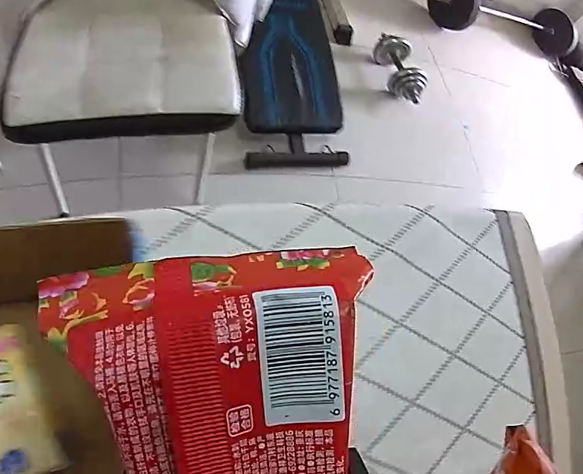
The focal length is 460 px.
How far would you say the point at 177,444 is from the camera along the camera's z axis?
80mm

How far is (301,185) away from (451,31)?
1322 mm

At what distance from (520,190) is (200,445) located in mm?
1820

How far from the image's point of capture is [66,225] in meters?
0.210

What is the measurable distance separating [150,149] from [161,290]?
1.197 metres

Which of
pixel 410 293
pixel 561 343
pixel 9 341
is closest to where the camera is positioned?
pixel 9 341

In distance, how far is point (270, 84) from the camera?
1.259 m

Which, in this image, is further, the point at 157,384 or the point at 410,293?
the point at 410,293

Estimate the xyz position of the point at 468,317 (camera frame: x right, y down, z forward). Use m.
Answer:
(0.172, 0.070, 0.406)

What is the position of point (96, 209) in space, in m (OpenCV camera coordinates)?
(-0.498, -0.087, 1.092)

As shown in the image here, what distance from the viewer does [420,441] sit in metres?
0.345

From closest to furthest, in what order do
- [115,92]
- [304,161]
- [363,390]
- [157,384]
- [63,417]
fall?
[157,384] < [63,417] < [363,390] < [115,92] < [304,161]

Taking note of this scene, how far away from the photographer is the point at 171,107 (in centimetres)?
75.9

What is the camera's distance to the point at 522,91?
1948 mm

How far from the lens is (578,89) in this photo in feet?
7.114

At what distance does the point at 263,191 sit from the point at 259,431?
1173 millimetres

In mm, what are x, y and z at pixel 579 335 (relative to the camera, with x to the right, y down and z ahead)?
(1138, 311, 1476)

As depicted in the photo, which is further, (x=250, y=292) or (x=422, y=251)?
(x=422, y=251)

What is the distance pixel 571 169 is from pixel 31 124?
2126mm

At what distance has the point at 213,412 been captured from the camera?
0.083 meters

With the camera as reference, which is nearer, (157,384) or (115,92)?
(157,384)

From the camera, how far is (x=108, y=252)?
0.245 meters

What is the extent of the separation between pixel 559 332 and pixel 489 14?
178.8cm
